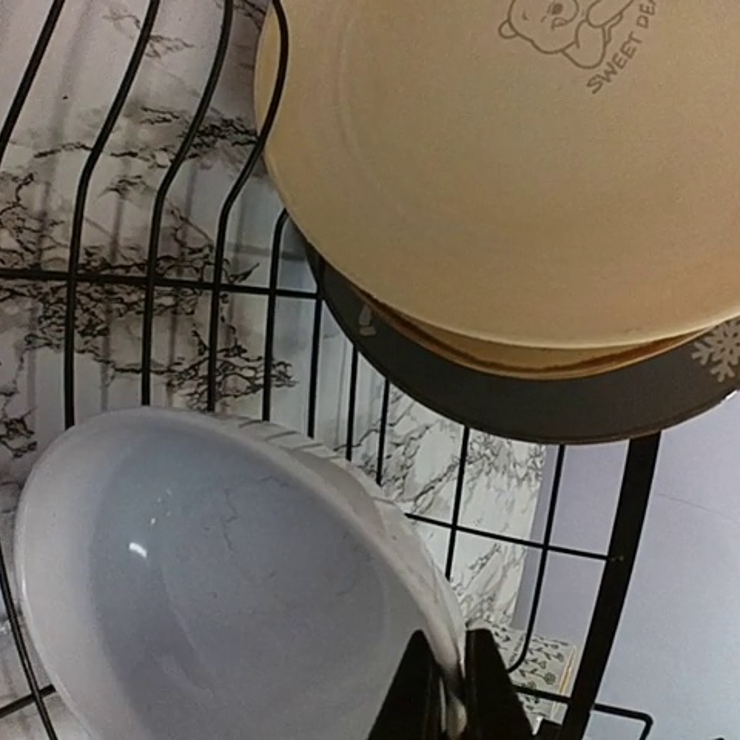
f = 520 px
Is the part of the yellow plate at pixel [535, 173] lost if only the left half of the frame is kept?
Yes.
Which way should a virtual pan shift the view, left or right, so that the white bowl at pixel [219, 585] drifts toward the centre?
Left.
